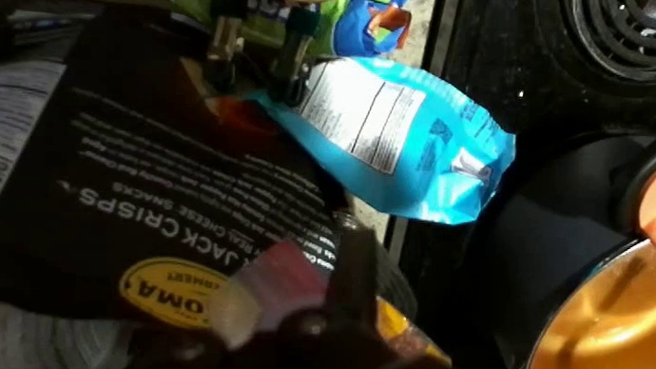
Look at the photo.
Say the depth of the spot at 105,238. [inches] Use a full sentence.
Seen from the camera, the spot at 105,238 lies at a depth of 12.2 inches.
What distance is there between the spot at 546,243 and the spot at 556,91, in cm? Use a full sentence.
The distance separating the spot at 546,243 and the spot at 556,91 is roughly 12.8 centimeters.
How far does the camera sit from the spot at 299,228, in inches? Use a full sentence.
From where the picture was taken, the spot at 299,228 is about 14.5 inches away.
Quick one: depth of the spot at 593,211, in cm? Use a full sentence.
The depth of the spot at 593,211 is 43.4 centimeters.
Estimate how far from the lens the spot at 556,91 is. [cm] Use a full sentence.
The z-distance from the camera to the spot at 556,91 is 51.0 centimeters.
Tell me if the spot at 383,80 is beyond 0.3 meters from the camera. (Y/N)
Y.
